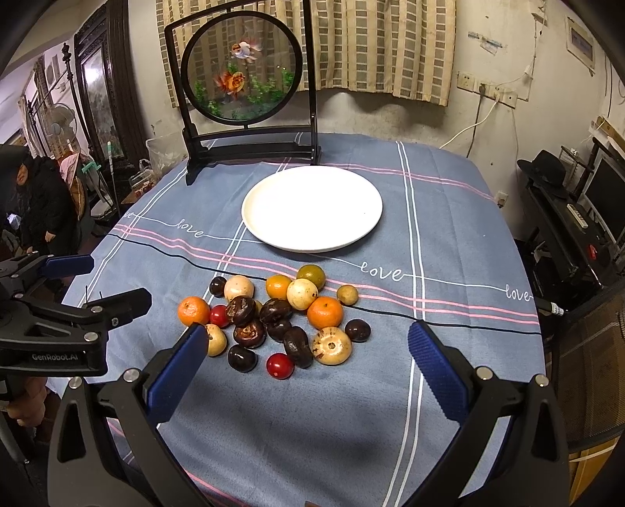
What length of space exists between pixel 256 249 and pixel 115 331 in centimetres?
29.8

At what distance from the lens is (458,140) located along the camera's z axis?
91.4cm

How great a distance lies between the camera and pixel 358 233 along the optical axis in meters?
0.39

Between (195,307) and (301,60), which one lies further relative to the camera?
(301,60)

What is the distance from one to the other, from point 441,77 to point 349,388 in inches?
42.55

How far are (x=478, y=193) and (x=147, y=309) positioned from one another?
0.64 metres

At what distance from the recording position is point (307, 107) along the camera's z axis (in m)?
1.04

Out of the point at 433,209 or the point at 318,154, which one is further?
the point at 318,154

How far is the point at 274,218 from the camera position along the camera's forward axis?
1.441 feet

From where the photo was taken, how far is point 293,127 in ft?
1.69

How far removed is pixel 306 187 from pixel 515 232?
1539mm

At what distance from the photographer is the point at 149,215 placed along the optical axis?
48.6 cm

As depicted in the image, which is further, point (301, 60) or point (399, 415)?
point (301, 60)

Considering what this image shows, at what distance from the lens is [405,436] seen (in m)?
0.19

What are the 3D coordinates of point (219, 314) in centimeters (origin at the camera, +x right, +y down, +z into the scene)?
(-11.9, 8.0, 29.7)

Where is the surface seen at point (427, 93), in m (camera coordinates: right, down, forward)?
(0.493, -0.678, 0.745)

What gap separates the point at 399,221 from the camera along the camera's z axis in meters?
0.41

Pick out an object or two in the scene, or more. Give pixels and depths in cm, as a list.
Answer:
- bare white plate (311, 208): 45.8 cm
- black-framed round goldfish screen (242, 74): 41.8 cm
